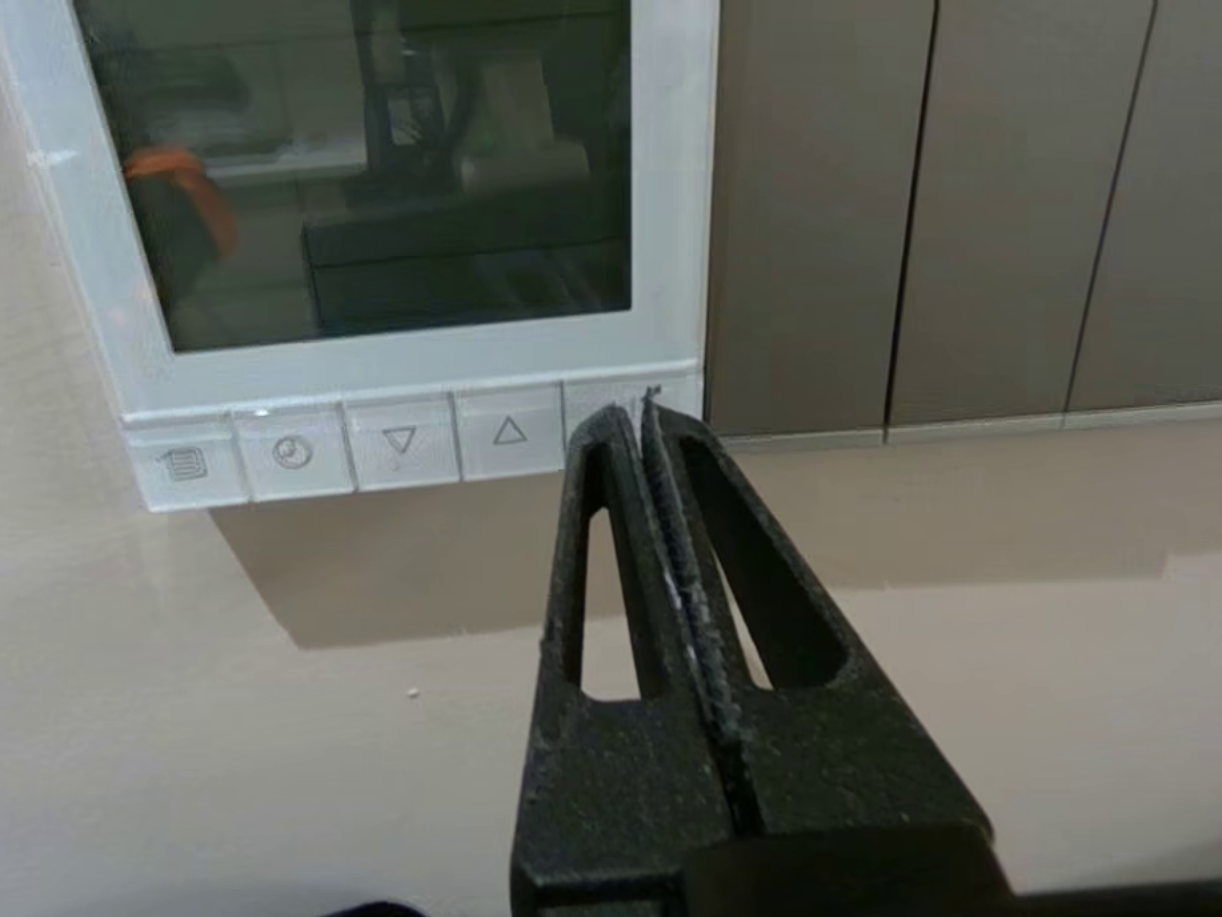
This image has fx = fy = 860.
Could you estimate how far the buttons at column 411, row 444 is from the camera, in inches? Roughly is fine. Leave out the unit.
5
depth of the wall control panel at column 128, row 292
Answer in inches. Roughly is fine. Leave out the unit.
4
Could you tell me whether the buttons at column 411, row 444 would fit into a gap 1 in wide? True or false?
True.
